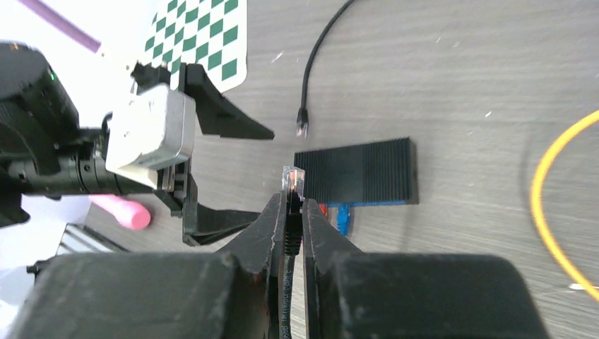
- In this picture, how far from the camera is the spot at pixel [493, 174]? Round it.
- 28cm.
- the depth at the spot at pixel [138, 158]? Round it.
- 18cm.
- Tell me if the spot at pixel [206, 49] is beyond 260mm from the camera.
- Yes.
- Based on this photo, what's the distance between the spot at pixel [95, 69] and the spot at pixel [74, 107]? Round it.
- 61cm.
